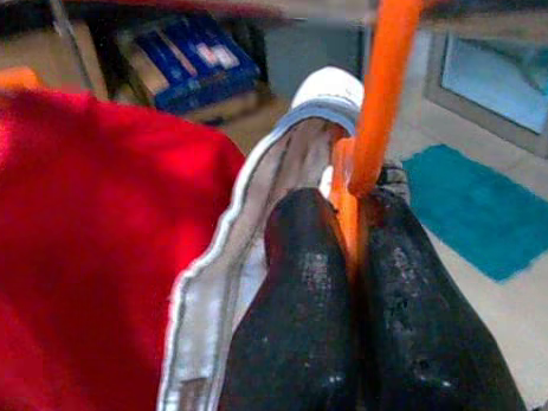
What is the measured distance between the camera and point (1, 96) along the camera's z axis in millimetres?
248

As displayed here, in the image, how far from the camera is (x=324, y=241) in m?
0.073

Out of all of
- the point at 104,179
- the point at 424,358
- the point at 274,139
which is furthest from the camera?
the point at 104,179

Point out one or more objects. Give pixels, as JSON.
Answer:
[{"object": "orange hanger", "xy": [392, 36]}]

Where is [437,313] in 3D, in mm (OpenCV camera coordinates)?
(21, 14, 61)

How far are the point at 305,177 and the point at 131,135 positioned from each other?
0.189 metres

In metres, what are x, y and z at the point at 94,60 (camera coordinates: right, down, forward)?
(-0.361, -0.291, 0.970)

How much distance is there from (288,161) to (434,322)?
77mm

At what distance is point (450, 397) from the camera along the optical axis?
0.055m

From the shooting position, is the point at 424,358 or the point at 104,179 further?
the point at 104,179

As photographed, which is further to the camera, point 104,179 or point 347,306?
point 104,179

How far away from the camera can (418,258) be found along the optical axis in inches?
2.68

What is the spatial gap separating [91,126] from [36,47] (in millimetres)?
785

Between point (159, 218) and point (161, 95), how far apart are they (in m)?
0.754

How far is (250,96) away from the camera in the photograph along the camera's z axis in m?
1.111

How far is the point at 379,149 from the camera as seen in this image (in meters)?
0.076

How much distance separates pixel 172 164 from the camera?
30.1 cm

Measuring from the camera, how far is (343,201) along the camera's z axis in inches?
3.38
